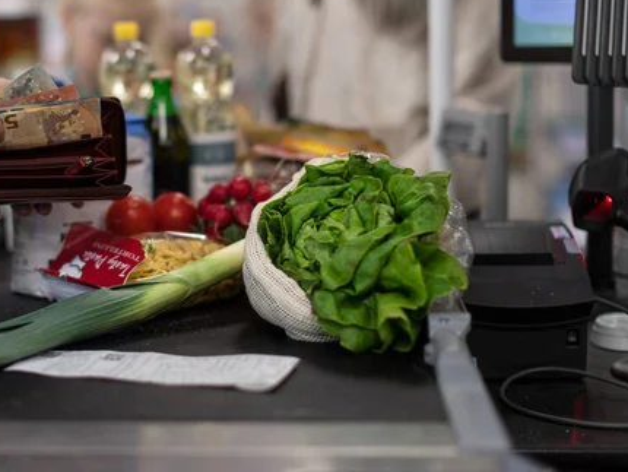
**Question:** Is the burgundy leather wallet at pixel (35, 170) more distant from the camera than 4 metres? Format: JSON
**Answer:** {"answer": false}

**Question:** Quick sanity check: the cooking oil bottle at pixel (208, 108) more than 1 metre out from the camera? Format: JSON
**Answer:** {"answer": true}

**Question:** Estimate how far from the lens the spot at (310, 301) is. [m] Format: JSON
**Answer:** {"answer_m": 1.50}

